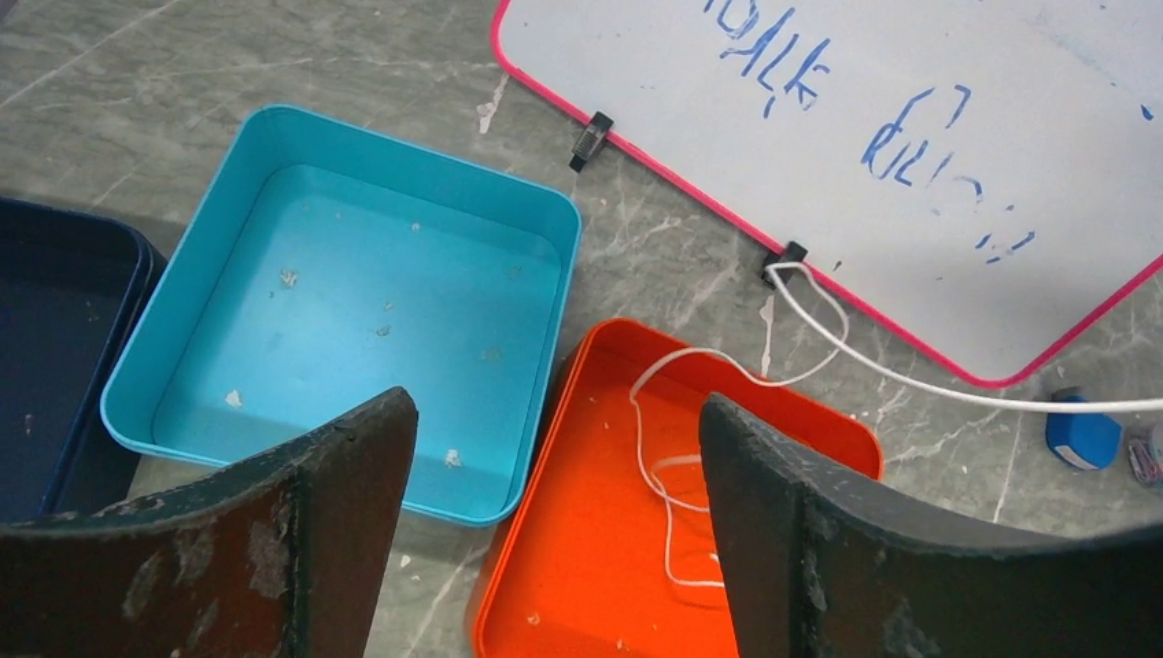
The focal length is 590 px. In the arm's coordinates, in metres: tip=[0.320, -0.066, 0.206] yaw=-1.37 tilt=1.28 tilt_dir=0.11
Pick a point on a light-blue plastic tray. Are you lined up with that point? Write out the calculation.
Light-blue plastic tray: pixel (365, 277)
Spot straight below the gripper: (471, 490)
Gap right in the image ~ -0.071 m
Gap up in the image ~ 0.118 m
Image right, in the arm's axes = (cos(yaw), sin(yaw)) = (cos(-1.37), sin(-1.37)) = (0.199, -0.980)
Image up, in the arm's axes = (-sin(yaw), cos(yaw)) = (0.980, 0.199)
Move = gap right * image right + gap up * image up = -0.071 * (0.199, -0.980) + 0.118 * (0.980, 0.199) = (0.102, 0.093) m
Target = tip + move = (0.320, -0.066) + (0.102, 0.093) = (0.422, 0.027) m
Distance to move = sqrt(0.102**2 + 0.093**2) = 0.138 m
Lined up (within 0.02 m)? 0.138 >= 0.02, so no
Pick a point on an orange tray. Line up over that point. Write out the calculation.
Orange tray: pixel (575, 596)
Spot straight below the gripper: (471, 490)
Gap right in the image ~ 0.059 m
Gap up in the image ~ -0.054 m
Image right, in the arm's axes = (cos(yaw), sin(yaw)) = (cos(-1.37), sin(-1.37)) = (0.199, -0.980)
Image up, in the arm's axes = (-sin(yaw), cos(yaw)) = (0.980, 0.199)
Move = gap right * image right + gap up * image up = 0.059 * (0.199, -0.980) + (-0.054) * (0.980, 0.199) = (-0.041, -0.069) m
Target = tip + move = (0.320, -0.066) + (-0.041, -0.069) = (0.279, -0.135) m
Distance to move = sqrt((-0.041)**2 + (-0.069)**2) = 0.080 m
Lined up before moving (within 0.02 m)? 0.080 >= 0.02, so no
